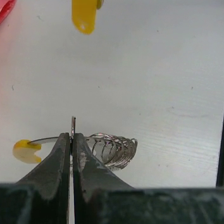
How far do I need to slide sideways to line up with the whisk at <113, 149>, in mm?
right: 27
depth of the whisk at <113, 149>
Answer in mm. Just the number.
161
